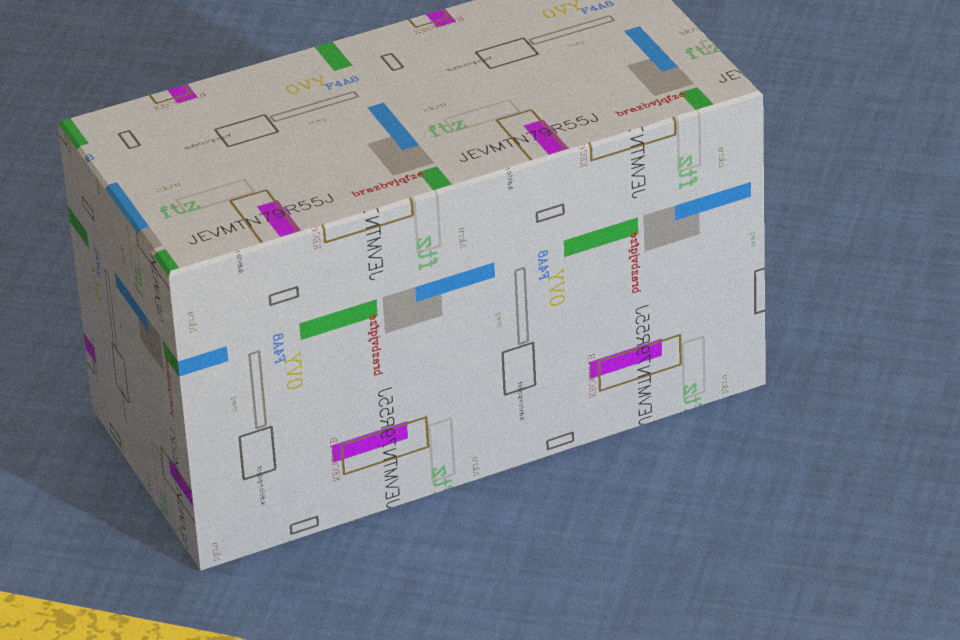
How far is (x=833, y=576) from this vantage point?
3.009 ft

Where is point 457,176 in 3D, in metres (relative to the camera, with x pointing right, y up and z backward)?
(-0.005, 0.029, -0.903)

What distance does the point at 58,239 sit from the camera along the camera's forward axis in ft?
3.367

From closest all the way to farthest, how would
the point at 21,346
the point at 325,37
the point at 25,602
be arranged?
the point at 25,602, the point at 21,346, the point at 325,37

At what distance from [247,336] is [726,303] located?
0.113 meters

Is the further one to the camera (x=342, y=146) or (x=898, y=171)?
(x=898, y=171)

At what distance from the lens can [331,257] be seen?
89.7 cm

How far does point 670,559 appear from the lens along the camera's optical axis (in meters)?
0.924

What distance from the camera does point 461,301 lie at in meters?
0.918

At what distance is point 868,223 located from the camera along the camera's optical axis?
3.336ft

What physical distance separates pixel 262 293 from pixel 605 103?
3.36 inches

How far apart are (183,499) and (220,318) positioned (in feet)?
0.160

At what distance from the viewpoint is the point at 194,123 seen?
3.029ft

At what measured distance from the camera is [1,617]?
2.815 ft

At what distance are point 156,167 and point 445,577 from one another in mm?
104

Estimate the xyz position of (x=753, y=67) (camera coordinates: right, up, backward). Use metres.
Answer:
(0.066, 0.061, -1.071)

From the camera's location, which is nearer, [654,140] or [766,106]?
[654,140]

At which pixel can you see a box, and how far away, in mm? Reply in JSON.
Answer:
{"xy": [415, 260], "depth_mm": 907}
